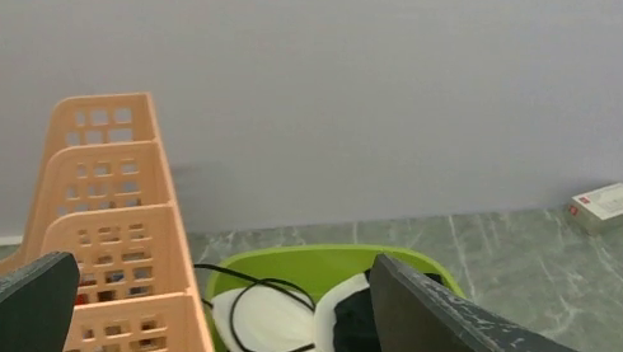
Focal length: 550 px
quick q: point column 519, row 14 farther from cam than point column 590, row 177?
No
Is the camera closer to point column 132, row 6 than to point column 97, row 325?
No
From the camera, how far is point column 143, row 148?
About 418 mm
